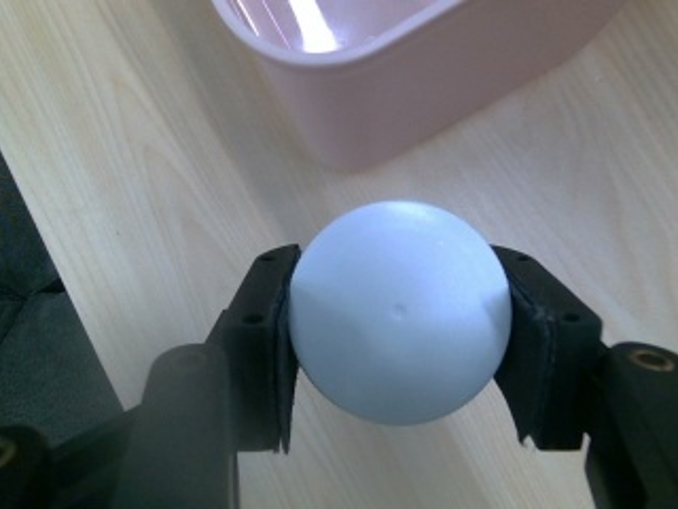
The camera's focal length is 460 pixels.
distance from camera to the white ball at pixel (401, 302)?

The white ball at pixel (401, 302) sits about 82 mm away.

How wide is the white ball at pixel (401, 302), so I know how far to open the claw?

roughly 41 mm

